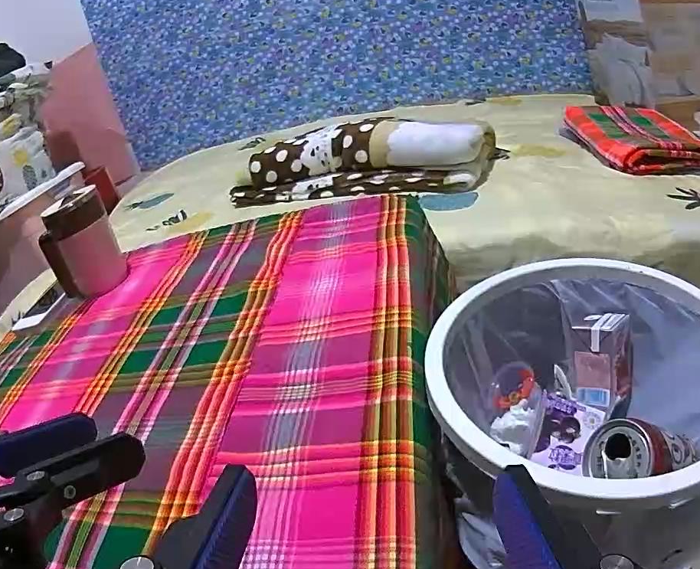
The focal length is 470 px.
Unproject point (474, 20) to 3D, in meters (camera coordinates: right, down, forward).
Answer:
(0.374, -0.849, 1.294)

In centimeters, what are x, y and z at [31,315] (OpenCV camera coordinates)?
(-45.2, 2.6, 56.1)

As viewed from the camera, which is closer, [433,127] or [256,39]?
[433,127]

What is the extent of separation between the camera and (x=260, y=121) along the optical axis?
60.87 inches

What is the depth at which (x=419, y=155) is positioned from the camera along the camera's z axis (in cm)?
81.1

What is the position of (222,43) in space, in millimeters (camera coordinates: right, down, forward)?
(-427, -827, 1415)

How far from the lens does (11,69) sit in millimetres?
1055

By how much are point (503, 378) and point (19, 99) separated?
1.439 meters

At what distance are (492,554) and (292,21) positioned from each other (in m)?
1.538

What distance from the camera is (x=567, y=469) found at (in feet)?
0.822

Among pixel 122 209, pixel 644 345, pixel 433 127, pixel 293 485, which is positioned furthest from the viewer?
pixel 122 209

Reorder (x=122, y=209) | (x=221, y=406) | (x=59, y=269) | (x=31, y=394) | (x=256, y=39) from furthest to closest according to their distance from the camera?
(x=256, y=39) > (x=122, y=209) > (x=59, y=269) > (x=31, y=394) > (x=221, y=406)

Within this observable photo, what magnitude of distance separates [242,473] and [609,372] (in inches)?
12.86

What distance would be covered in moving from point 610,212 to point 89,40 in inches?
69.41

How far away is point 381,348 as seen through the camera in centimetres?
33.8

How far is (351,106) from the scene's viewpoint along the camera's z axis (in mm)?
1492

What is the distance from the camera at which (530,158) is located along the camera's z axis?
886 mm

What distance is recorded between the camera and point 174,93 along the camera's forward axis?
59.61 inches

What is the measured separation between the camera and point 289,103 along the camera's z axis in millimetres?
1506

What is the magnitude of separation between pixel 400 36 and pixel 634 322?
4.250ft

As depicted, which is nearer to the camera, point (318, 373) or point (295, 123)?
point (318, 373)

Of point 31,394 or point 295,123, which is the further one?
point 295,123

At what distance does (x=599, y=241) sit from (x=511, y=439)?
0.387 m
